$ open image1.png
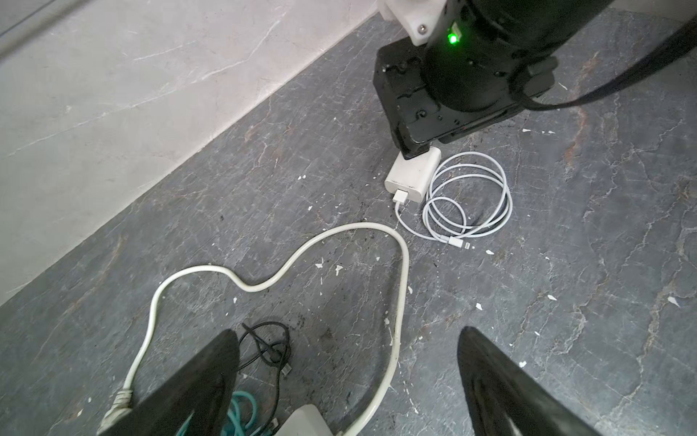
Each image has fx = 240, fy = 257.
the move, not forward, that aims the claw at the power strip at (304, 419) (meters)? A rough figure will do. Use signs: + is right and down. (-0.03, 0.14)
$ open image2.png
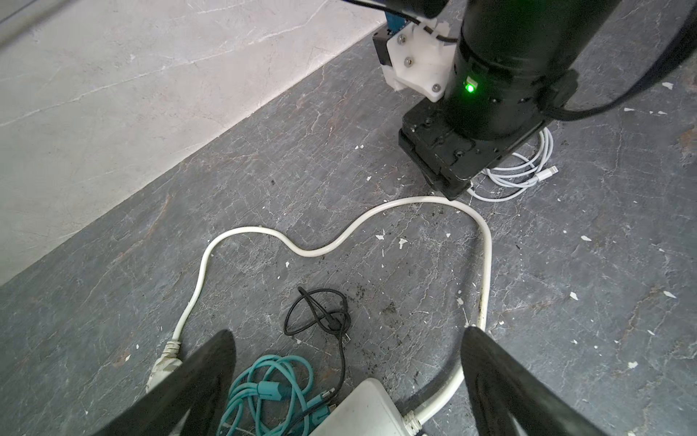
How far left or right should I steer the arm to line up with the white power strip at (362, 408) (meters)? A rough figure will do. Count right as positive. 0.01
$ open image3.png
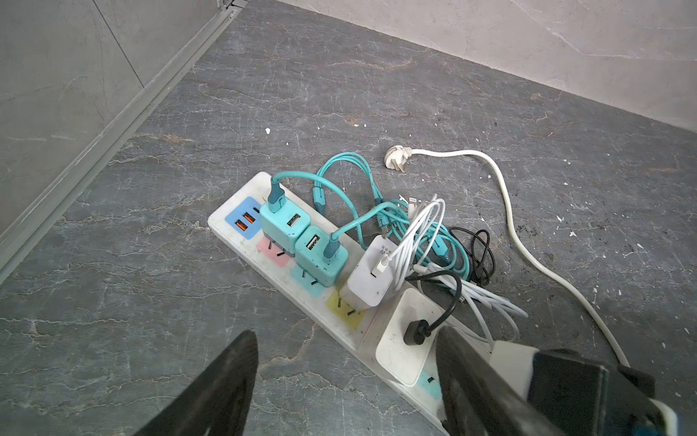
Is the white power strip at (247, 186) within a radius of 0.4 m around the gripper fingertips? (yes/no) Yes.
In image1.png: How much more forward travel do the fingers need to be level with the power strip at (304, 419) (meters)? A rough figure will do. 0.04
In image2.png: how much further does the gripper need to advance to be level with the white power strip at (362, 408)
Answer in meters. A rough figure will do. 0.04
